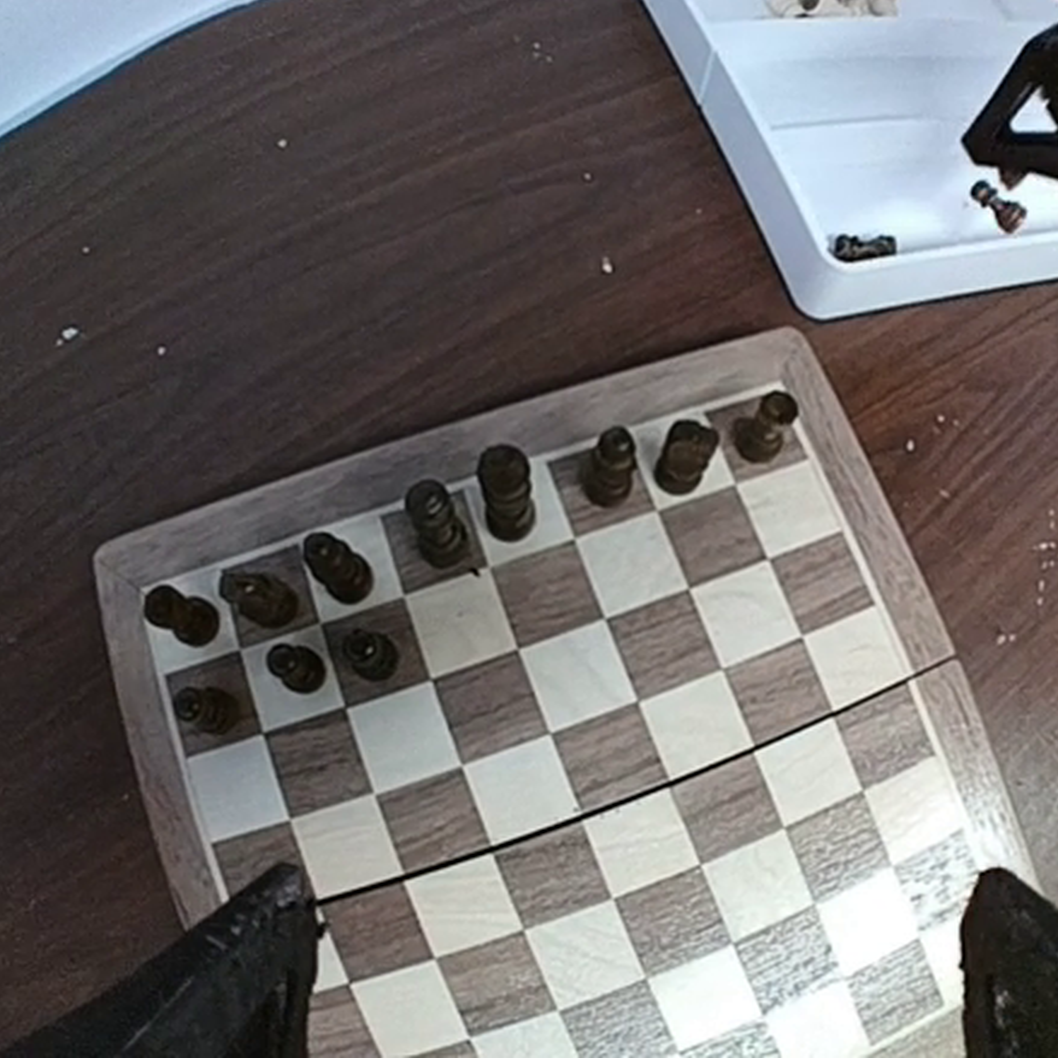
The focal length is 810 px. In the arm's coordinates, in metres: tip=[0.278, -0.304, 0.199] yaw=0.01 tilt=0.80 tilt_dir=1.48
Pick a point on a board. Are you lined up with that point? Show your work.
Board: pixel (663, 647)
Where the gripper would land if lowered straight down: (588, 849)
Gap right in the picture ≈ 0.025 m
Gap up in the picture ≈ 0.068 m
Picture right, in the arm's axes = (cos(yaw), sin(yaw)) = (cos(0.01), sin(0.01)) = (1.000, 0.010)
Picture up, in the arm's axes = (-sin(yaw), cos(yaw)) = (-0.010, 1.000)
Move = gap right × picture right + gap up × picture up = 0.025 × (1.000, 0.010) + 0.068 × (-0.010, 1.000) = (0.024, 0.068) m
Goal = tip + move = (0.278, -0.304) + (0.024, 0.068) = (0.302, -0.236) m
Length of the move = √(0.024² + 0.068²) = 0.072 m
Lined up (within 0.02 m)? 0.072 ≥ 0.02, so no
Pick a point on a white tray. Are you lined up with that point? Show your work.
White tray: pixel (839, 116)
Where the gripper would land if lowered straight down: (588, 849)
Gap right in the picture ≈ 0.123 m
Gap up in the picture ≈ 0.347 m
Picture right, in the arm's axes = (cos(yaw), sin(yaw)) = (cos(0.01), sin(0.01)) = (1.000, 0.010)
Picture up, in the arm's axes = (-sin(yaw), cos(yaw)) = (-0.010, 1.000)
Move = gap right × picture right + gap up × picture up = 0.123 × (1.000, 0.010) + 0.347 × (-0.010, 1.000) = (0.120, 0.348) m
Goal = tip + move = (0.278, -0.304) + (0.120, 0.348) = (0.398, 0.044) m
Length of the move = √(0.120² + 0.348²) = 0.368 m
Lined up (within 0.02 m)? 0.368 ≥ 0.02, so no
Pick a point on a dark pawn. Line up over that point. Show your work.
Dark pawn: pixel (191, 618)
Where the gripper would land if lowered straight down: (588, 849)
Gap right in the picture ≈ -0.132 m
Gap up in the picture ≈ 0.065 m
Picture right, in the arm's axes = (cos(yaw), sin(yaw)) = (cos(0.01), sin(0.01)) = (1.000, 0.010)
Picture up, in the arm's axes = (-sin(yaw), cos(yaw)) = (-0.010, 1.000)
Move = gap right × picture right + gap up × picture up = -0.132 × (1.000, 0.010) + 0.065 × (-0.010, 1.000) = (-0.133, 0.064) m
Goal = tip + move = (0.278, -0.304) + (-0.133, 0.064) = (0.145, -0.240) m
Length of the move = √((-0.133)² + 0.064²) = 0.148 m
Lined up before moving (within 0.02 m)? 0.148 ≥ 0.02, so no
